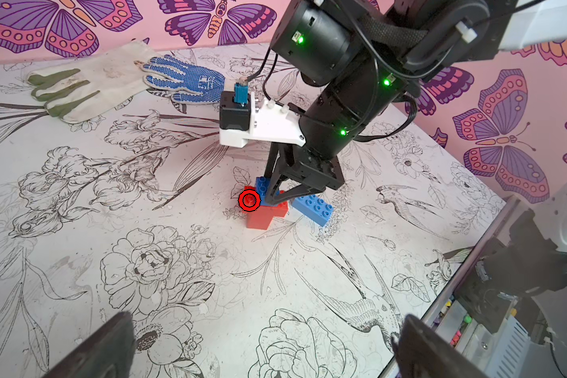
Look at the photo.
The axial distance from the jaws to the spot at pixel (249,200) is 262 millimetres.
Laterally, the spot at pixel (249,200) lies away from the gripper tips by 30 millimetres left.
